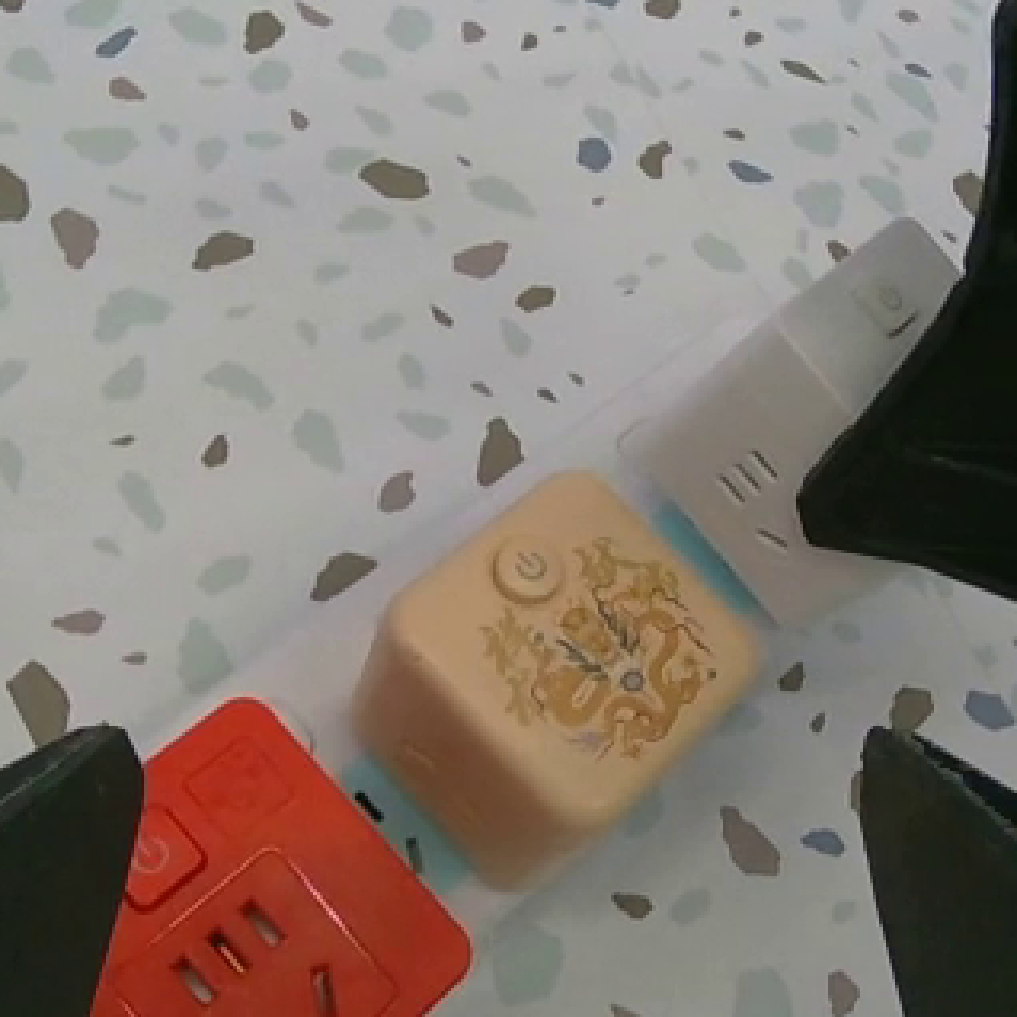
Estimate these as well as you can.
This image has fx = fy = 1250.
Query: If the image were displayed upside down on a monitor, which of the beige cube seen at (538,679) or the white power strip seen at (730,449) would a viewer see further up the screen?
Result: The beige cube
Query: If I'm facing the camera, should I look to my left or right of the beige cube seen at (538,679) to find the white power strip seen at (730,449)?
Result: Left
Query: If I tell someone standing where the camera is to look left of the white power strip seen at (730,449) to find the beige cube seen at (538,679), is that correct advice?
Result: Yes
